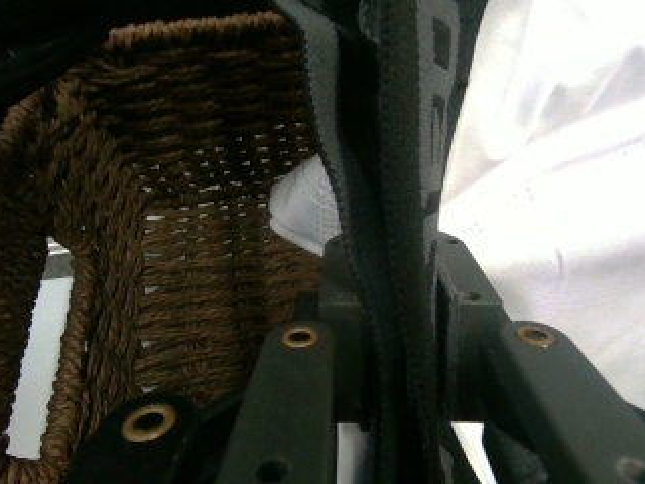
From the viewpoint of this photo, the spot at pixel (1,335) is 13.3 cm away.
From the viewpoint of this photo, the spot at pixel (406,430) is 7.4 cm away.
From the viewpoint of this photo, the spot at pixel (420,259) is 6.9 cm away.
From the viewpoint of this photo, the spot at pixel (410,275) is 6.9 cm away.
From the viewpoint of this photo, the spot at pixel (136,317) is 23.5 cm away.
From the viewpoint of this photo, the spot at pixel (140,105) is 22.9 cm away.
